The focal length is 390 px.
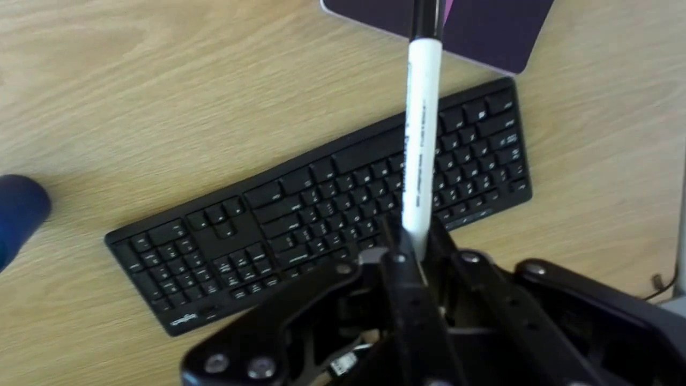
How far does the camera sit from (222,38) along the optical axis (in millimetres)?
343

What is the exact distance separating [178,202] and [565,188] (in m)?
0.430

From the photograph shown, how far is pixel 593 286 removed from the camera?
113mm

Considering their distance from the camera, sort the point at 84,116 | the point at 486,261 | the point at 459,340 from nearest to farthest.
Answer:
1. the point at 459,340
2. the point at 486,261
3. the point at 84,116

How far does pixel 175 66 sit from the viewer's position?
0.346 metres

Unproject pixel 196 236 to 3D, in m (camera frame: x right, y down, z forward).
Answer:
(-0.149, 0.041, 0.397)

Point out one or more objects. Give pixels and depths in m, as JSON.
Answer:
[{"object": "keyboard", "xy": [300, 214], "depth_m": 0.406}]

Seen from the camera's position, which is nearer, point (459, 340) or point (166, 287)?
point (459, 340)

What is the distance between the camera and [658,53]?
1.337 feet

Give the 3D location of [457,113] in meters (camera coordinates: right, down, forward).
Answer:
(0.111, -0.080, 0.382)

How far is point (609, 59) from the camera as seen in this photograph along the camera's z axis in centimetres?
40.2

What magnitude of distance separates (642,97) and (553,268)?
42.0 centimetres

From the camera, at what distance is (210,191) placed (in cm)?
39.8

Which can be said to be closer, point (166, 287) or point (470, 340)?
point (470, 340)

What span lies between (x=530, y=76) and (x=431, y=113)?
31.6 centimetres

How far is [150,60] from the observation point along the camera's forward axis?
13.45 inches

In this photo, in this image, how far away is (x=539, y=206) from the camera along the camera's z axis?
46.3 cm

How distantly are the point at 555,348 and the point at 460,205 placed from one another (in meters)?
0.352
